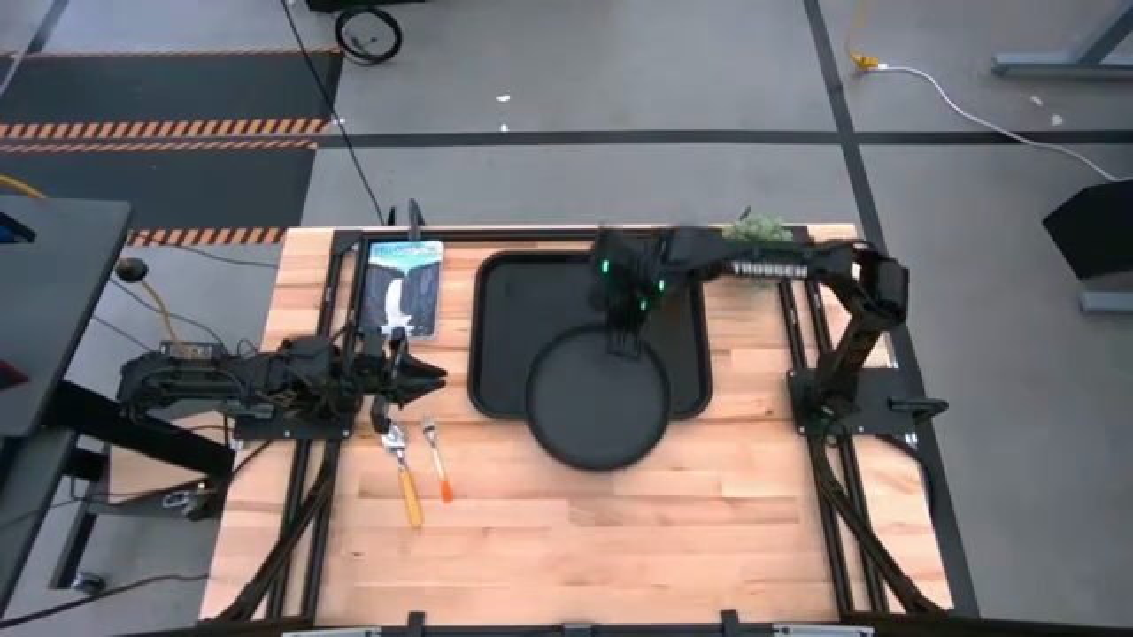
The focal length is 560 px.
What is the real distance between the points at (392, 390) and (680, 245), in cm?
46.9
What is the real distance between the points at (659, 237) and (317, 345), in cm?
50.5
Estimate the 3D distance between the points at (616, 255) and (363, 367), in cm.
40.6
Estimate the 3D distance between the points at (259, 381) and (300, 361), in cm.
11.6
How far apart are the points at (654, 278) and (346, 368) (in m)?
0.48
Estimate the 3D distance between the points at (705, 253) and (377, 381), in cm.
51.1
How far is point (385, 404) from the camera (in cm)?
81.1
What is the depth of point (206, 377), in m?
0.85
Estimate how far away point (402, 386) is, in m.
0.85
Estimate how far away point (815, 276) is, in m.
0.69
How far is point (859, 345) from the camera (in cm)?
80.0
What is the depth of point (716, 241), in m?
0.73
